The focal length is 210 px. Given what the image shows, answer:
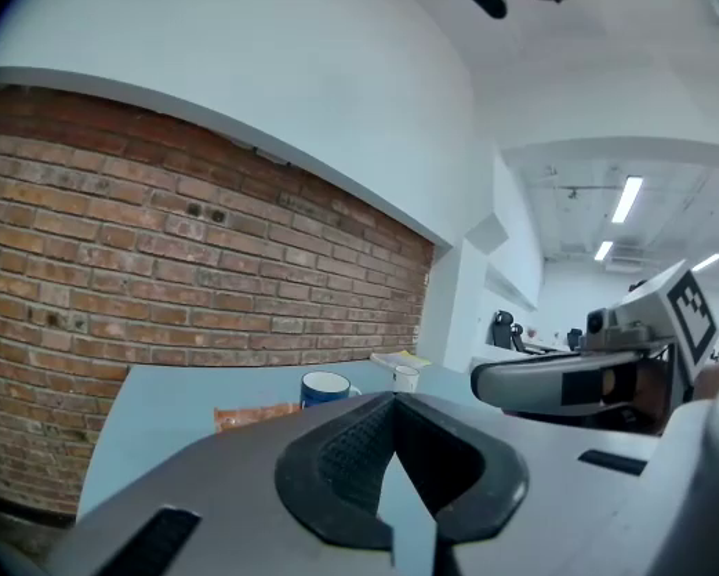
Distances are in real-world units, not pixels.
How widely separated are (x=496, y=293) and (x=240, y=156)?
8.001 ft

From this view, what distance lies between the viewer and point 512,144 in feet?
3.029

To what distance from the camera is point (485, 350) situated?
1563 millimetres

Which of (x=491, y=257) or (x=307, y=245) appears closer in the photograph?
(x=307, y=245)

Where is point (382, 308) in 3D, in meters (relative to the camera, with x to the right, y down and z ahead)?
(0.109, 0.097, 0.970)

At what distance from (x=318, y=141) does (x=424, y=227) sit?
0.577 meters

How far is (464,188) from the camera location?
42.32 inches

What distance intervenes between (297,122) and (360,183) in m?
0.269

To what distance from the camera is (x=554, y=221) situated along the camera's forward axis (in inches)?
105.77

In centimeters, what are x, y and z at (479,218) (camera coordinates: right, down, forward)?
(63.3, -37.8, 97.6)

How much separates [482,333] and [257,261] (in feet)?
6.733

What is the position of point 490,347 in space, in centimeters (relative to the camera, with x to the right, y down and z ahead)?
(123.7, 57.1, 170.3)

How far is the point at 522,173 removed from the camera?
6.716ft

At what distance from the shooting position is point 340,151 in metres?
0.596

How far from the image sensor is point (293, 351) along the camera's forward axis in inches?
28.08

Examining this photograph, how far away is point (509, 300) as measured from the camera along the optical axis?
249.7 cm

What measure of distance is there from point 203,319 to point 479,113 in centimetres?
196.0

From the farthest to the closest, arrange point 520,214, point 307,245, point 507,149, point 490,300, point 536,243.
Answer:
point 536,243 → point 520,214 → point 490,300 → point 507,149 → point 307,245

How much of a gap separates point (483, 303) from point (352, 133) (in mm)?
1840

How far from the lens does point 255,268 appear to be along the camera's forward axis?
2.029 ft

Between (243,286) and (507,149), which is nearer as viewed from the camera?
(243,286)

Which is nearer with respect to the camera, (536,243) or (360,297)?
(360,297)

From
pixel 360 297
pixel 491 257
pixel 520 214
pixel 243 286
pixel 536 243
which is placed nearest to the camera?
pixel 243 286
